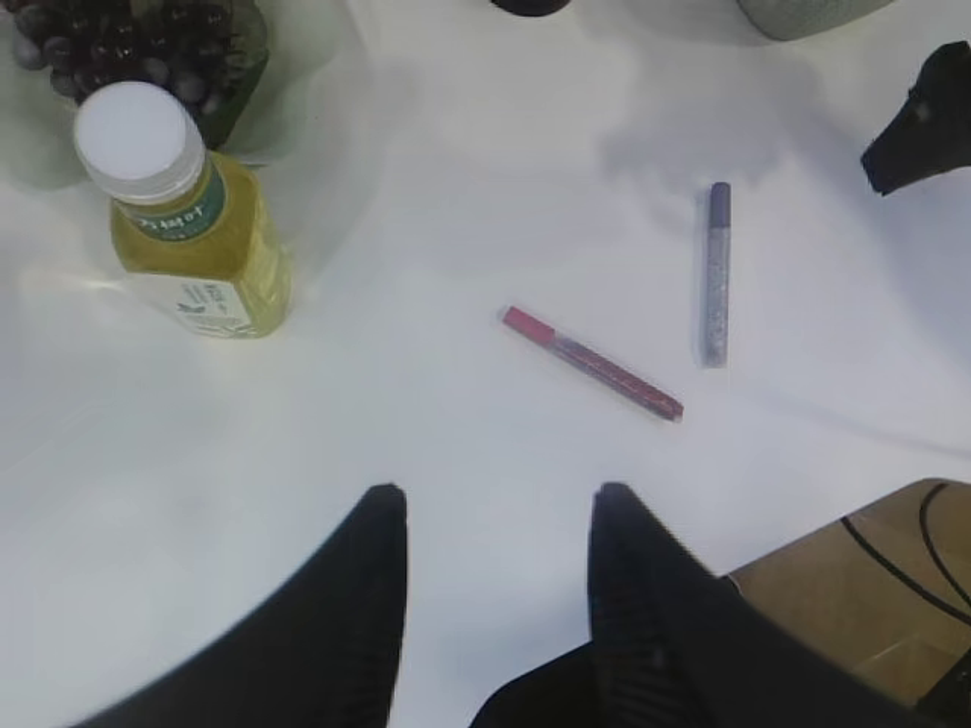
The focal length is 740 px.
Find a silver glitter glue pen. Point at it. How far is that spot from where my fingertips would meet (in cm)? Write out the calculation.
Where the fingertips would meet: at (501, 534), depth ≈ 12.0 cm
Silver glitter glue pen: at (719, 208), depth ≈ 51.4 cm
Ahead = object depth - fingertip depth = 51.4 - 12.0 = 39.4 cm
Right of the fingertips ≈ 15.8 cm
Down from the fingertips ≈ -12.1 cm
Total distance = √(ahead² + right² + down²) = √(39.4² + 15.8² + (-12.1)²) = 44.1 cm
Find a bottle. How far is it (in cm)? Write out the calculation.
Location: (193, 238)
Edges: (113, 239), (257, 182)
Size in the image = √((257 - 113)² + (239 - 182)²) = 155 px
Actual size ≈ 6.6 cm
Depth = focal length · actual size / size in the image = 740 · 6.6 / 155 = 31.5 cm
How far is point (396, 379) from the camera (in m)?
0.465
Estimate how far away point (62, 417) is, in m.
0.432
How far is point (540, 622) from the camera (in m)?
0.446
